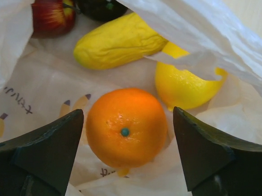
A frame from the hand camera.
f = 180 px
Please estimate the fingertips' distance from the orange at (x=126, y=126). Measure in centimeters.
Looks like 2.4 cm.
